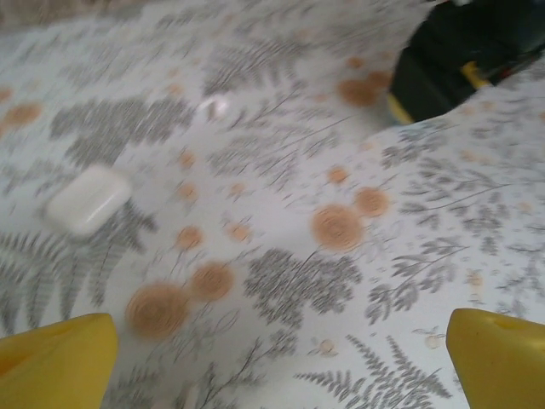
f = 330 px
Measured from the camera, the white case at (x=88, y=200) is 10in away.
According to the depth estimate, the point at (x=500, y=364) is 3in from the camera.
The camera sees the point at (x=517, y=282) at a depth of 10in.
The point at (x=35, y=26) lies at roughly 15in from the camera.
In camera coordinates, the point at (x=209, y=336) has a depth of 9in.
